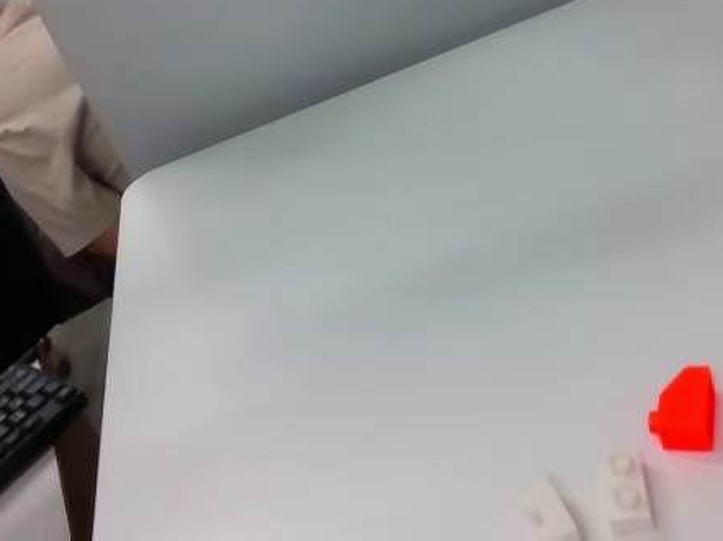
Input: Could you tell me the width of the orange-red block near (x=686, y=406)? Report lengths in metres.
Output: 0.022 m
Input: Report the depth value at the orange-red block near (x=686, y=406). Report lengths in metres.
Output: 0.386 m
